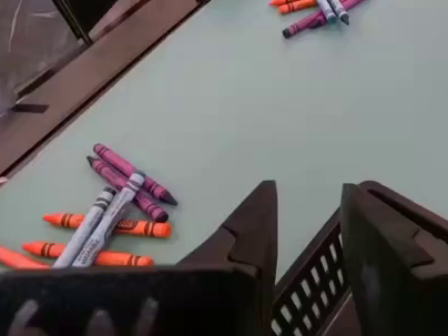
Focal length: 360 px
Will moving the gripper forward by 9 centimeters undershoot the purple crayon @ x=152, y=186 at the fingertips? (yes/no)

Yes.

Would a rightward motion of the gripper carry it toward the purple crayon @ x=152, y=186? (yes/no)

No.

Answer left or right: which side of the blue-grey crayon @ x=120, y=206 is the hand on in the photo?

right

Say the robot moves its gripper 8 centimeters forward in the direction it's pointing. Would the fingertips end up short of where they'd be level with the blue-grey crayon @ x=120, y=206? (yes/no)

Yes.

